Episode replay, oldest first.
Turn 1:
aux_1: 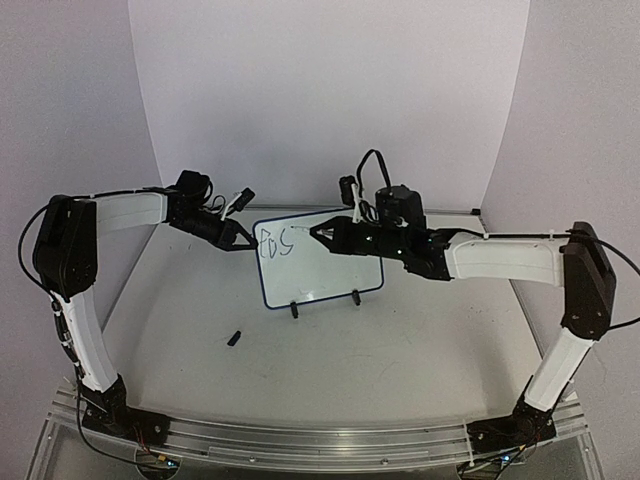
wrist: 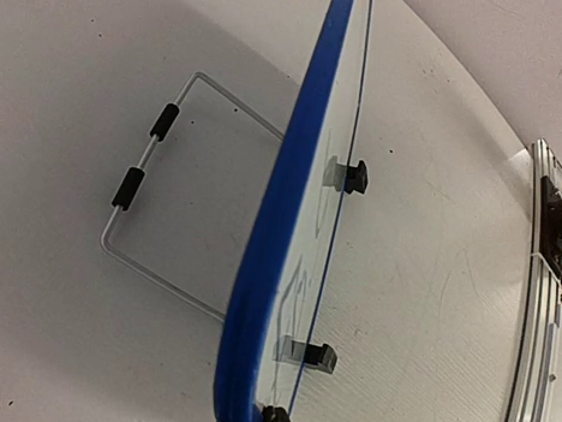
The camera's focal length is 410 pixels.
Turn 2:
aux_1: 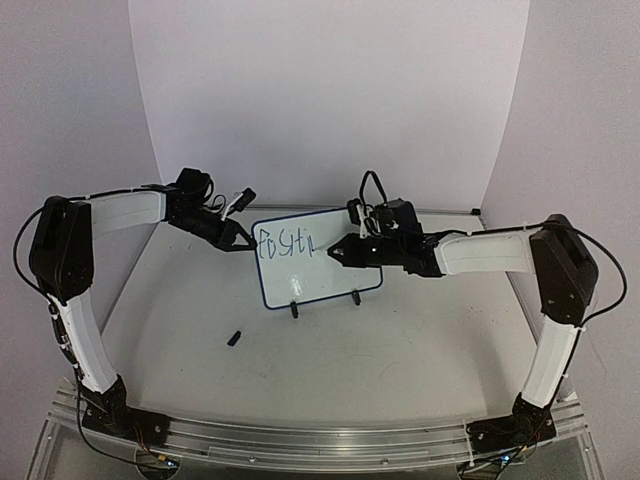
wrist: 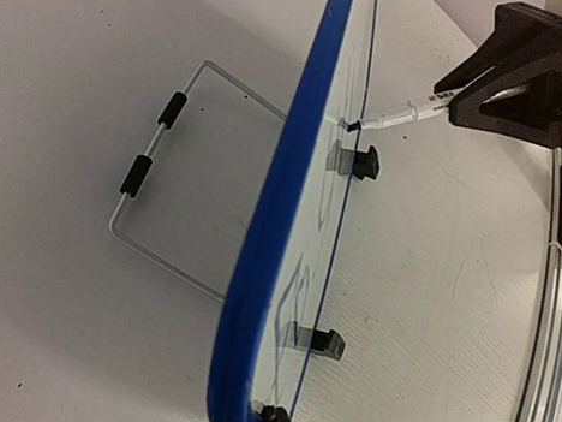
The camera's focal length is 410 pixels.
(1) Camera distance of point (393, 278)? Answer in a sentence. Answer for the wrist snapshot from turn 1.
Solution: I'd say 14 inches.
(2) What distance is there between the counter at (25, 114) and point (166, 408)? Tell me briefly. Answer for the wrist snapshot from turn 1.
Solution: 8 inches or so.
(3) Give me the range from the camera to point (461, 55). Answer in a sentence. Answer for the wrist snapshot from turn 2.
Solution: It's about 23 inches away.
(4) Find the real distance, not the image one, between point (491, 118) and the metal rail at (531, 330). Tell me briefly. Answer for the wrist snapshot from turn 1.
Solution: Estimated: 14 inches.
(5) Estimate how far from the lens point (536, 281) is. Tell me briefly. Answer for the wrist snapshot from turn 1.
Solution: 20 inches.
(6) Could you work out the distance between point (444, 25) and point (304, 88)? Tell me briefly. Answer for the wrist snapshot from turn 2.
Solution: 26 inches
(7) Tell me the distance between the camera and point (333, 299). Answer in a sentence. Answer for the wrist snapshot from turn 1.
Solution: That's 12 inches.
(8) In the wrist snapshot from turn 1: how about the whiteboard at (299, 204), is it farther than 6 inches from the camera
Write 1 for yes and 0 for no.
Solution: 0
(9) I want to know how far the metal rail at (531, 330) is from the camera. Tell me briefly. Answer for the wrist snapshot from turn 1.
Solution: Roughly 18 inches from the viewpoint.
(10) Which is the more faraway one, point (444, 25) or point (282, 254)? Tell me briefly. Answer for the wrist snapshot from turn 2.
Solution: Looks like point (444, 25).
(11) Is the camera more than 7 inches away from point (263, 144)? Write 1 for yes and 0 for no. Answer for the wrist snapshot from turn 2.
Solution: 1
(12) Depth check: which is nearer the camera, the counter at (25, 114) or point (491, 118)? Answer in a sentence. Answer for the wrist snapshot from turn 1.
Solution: The counter at (25, 114) is in front.
